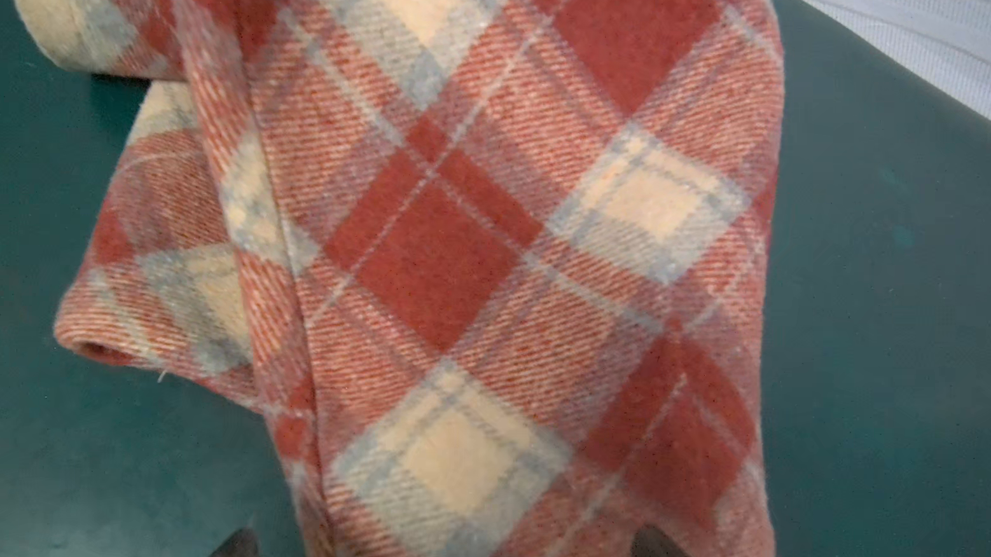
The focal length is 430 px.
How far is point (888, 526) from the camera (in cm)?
18.0
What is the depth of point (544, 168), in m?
0.14
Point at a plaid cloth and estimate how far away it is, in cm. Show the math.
Position in the image: (432, 229)
Opposite edges: (57, 320), (761, 320)
Size in the image = 761 - 57 = 704 px
Real size ≈ 22.3 cm
Distance from the camera = focal length × real size / size in the image = 430 × 22.3 / 704 = 13.6 cm
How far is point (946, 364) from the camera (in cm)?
22.3
